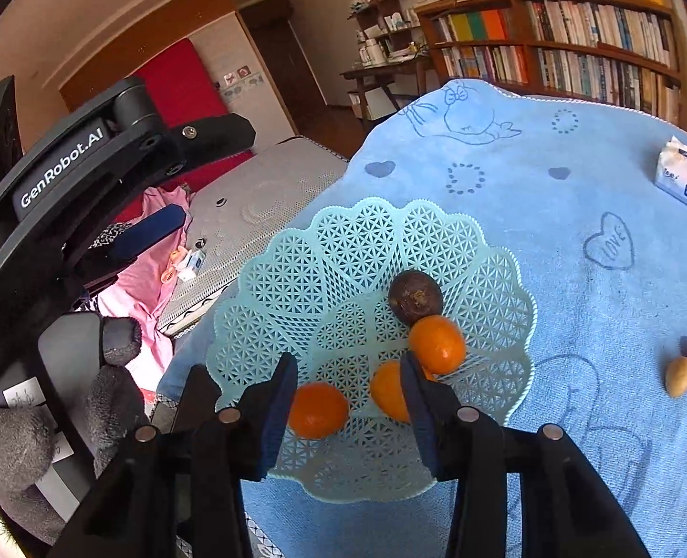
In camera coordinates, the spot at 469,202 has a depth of 29 centimeters.
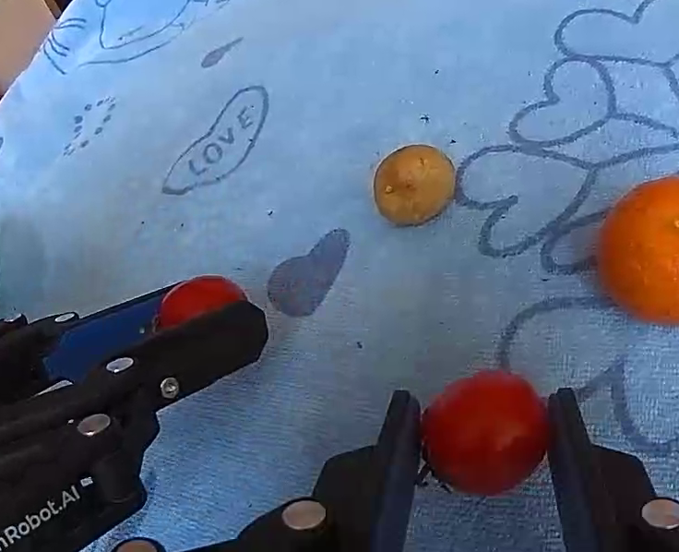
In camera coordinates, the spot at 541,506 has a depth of 12 centimeters.
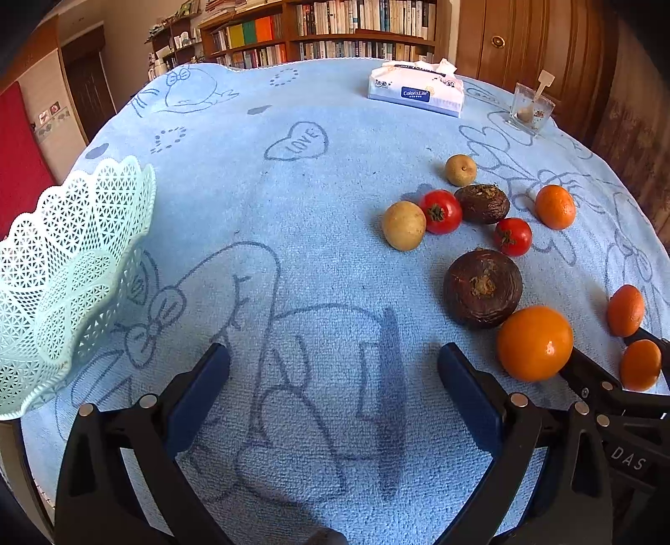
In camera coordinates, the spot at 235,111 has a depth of 28 centimeters.
